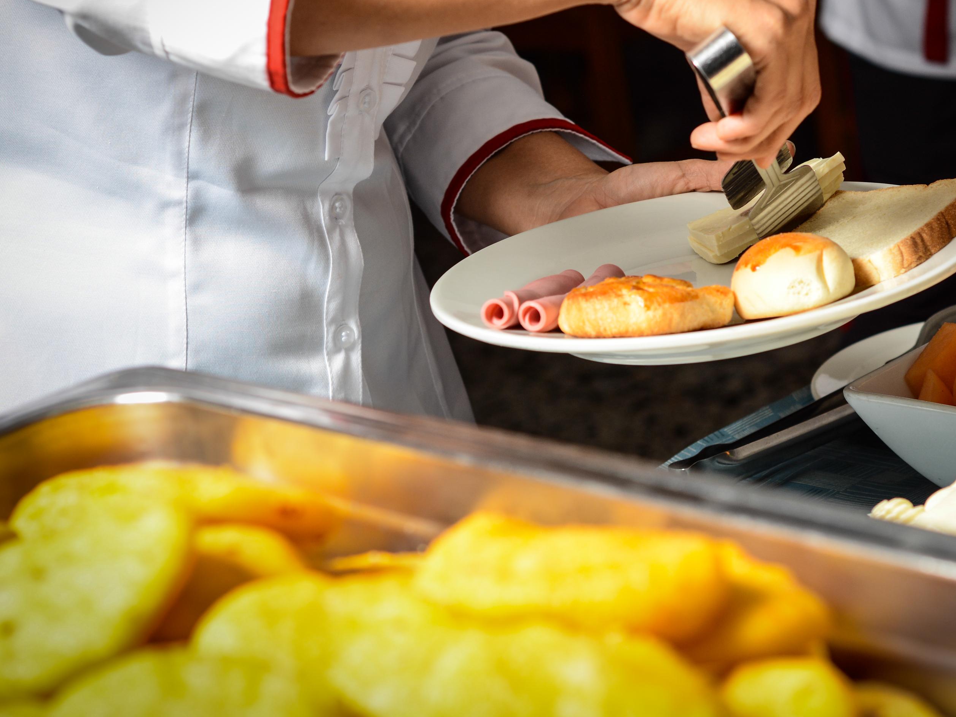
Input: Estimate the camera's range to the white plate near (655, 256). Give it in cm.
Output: About 84.3 cm.
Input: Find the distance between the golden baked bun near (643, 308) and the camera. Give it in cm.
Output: Estimated at 71.0 cm.
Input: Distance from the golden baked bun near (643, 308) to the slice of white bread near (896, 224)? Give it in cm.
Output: Around 15.6 cm, point to point.
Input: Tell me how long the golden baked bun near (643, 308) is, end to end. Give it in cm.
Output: It measures roughly 7.7 cm.
